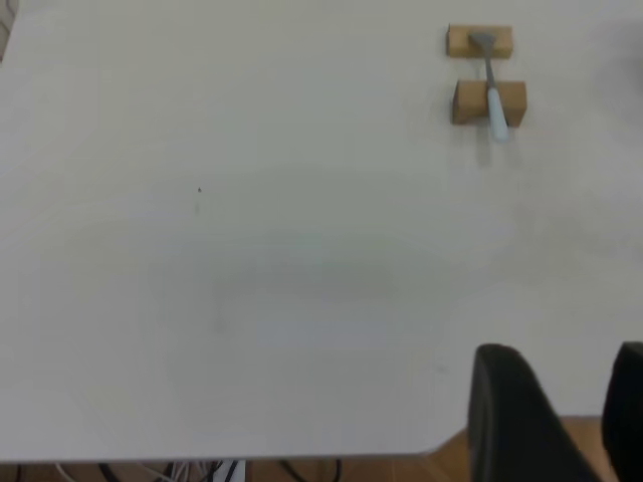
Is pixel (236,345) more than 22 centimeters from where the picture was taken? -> Yes.
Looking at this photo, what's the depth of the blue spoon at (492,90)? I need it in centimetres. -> Roughly 55.5 centimeters.
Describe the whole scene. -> A mostly bare, pale tabletop is seen from above, with two brown blocks near the upper right and a small utensil with a light blue handle resting across them. Dark gripper fingers reach in at the lower right. Some cables are visible below the table's edge.
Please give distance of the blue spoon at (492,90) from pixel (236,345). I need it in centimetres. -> Roughly 31.8 centimeters.
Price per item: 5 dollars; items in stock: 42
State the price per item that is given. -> 5 dollars
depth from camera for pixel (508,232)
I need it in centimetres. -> Roughly 53.1 centimeters.
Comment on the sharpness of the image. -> Slightly soft and low in detail
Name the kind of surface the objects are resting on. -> They are on a smooth, whitish tabletop.
